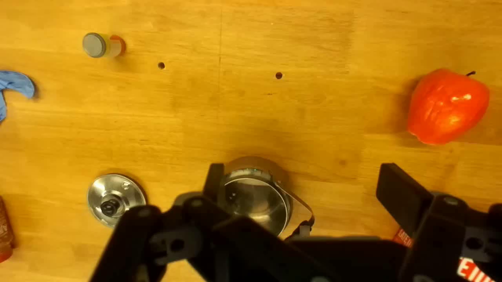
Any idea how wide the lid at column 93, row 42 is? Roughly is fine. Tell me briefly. About 3 cm, judging by the image.
